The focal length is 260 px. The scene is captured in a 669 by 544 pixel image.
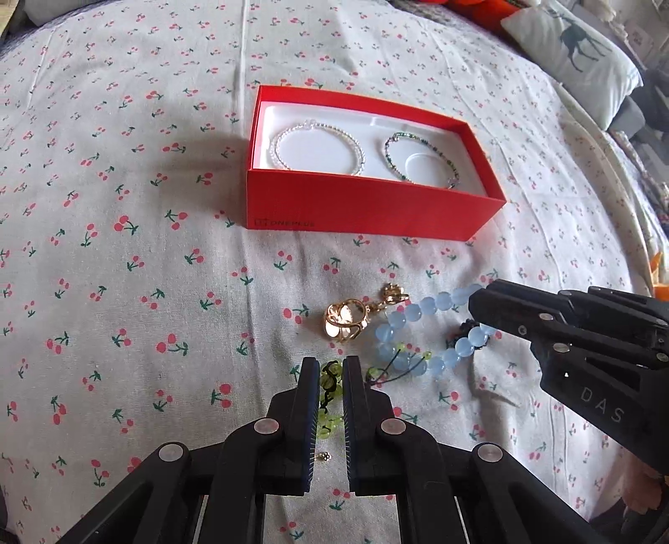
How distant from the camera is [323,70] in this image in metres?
0.280

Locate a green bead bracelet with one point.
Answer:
[422, 159]

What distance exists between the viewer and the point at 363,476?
66 mm

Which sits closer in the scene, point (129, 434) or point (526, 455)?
point (129, 434)

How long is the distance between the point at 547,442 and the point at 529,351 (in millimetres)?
79

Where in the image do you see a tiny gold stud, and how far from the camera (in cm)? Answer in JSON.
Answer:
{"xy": [325, 457], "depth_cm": 15.1}

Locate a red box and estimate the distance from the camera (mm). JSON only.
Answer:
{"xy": [368, 205], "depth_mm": 192}

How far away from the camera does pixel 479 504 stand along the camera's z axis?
0.053 m

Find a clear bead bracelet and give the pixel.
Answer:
(316, 146)

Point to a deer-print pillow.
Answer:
[581,55]

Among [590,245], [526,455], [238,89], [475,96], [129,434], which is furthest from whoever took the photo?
[475,96]

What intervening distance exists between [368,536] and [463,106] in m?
0.466

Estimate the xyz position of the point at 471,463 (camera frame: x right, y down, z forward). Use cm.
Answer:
(3.5, 4.7, 6.4)

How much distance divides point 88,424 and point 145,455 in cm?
4.2

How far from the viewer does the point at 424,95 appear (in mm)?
327

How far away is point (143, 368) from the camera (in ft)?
0.481

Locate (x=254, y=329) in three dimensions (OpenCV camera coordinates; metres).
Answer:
(-0.047, 0.028, 0.174)

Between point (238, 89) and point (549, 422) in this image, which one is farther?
point (238, 89)

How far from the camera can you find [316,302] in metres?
0.195

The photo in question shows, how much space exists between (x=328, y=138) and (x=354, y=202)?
60 millimetres

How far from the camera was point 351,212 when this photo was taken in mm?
197

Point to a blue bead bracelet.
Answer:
(435, 330)

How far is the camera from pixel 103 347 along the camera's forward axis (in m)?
0.142
